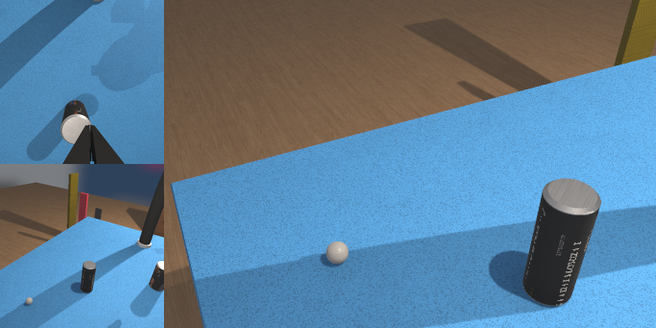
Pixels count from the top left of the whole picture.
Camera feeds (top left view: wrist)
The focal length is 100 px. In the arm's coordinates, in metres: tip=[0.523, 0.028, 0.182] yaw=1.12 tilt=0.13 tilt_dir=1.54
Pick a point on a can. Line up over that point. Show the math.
Can: pixel (74, 121)
Going straight down, the gripper lands at: (79, 95)
Error right in the image ≈ -0.019 m
Error up in the image ≈ -0.027 m
Image right, in the arm's axes = (cos(yaw), sin(yaw)) = (cos(1.12), sin(1.12)) = (0.436, 0.900)
Image up, in the arm's axes = (-sin(yaw), cos(yaw)) = (-0.900, 0.436)
Move = error right · image right + error up · image up = -0.019 · (0.436, 0.900) + (-0.027) · (-0.900, 0.436) = (0.016, -0.029) m
Goal = tip + move = (0.523, 0.028) + (0.016, -0.029) = (0.539, -0.001) m
Distance to move = √(0.016² + (-0.029)²) = 0.033 m
Lined up before moving (within 0.02 m)? 0.033 ≥ 0.02, so no
